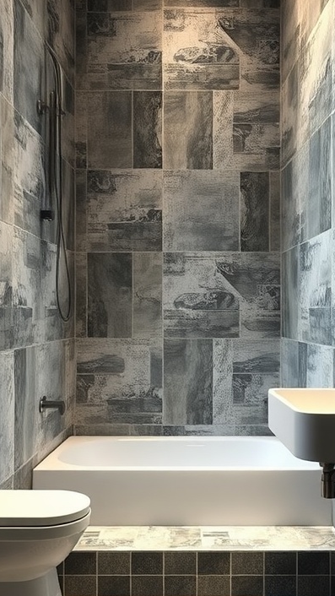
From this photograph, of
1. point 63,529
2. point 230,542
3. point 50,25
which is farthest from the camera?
point 50,25

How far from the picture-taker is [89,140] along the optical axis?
4543mm

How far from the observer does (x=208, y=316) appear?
4.49m

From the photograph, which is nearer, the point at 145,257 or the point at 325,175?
the point at 325,175

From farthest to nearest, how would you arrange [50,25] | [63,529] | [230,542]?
1. [50,25]
2. [230,542]
3. [63,529]

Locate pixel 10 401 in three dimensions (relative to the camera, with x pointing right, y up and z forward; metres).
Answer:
(-0.64, -0.43, 3.14)

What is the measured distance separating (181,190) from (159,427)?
1.40 m

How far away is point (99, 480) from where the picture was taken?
11.0ft

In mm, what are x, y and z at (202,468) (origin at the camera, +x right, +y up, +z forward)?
(153, -759, 3347)

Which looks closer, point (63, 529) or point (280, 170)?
point (63, 529)

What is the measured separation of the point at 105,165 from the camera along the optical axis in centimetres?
453

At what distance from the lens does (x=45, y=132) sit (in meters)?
3.77

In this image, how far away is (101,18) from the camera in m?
4.59

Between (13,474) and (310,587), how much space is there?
4.24ft

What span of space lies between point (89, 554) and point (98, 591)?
0.49ft

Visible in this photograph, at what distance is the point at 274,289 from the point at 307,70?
1.27 meters

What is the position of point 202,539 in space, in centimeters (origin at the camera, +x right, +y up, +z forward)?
(14, -100, 312)

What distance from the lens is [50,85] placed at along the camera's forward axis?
3880 millimetres

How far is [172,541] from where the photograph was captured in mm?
3073

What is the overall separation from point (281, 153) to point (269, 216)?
37cm

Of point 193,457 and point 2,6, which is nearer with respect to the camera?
point 2,6

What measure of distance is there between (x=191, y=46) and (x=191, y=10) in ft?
0.68

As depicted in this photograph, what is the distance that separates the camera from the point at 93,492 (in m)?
3.36
